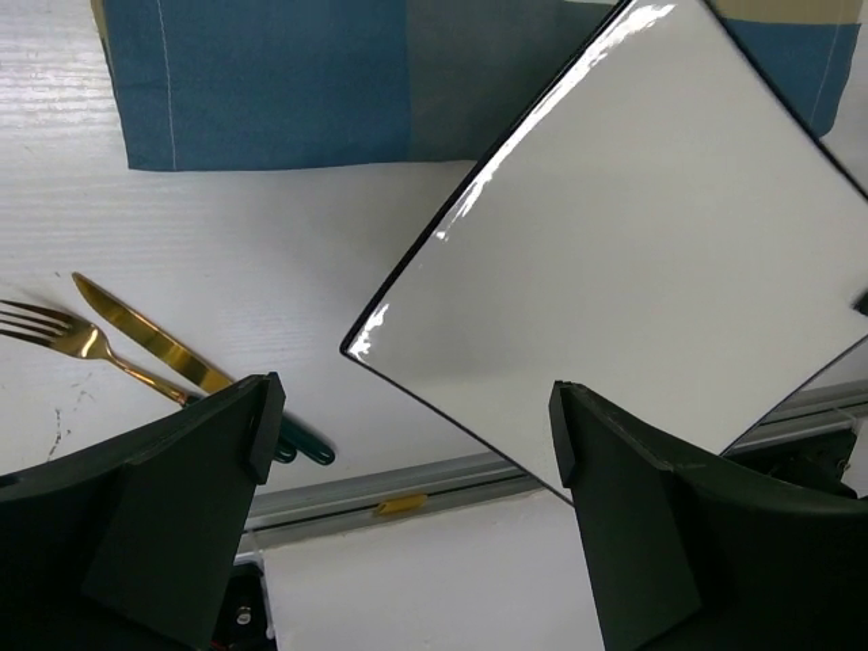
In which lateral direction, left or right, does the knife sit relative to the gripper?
left
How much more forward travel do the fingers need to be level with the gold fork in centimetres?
around 10.4 centimetres
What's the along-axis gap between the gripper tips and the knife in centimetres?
around 11.4 centimetres
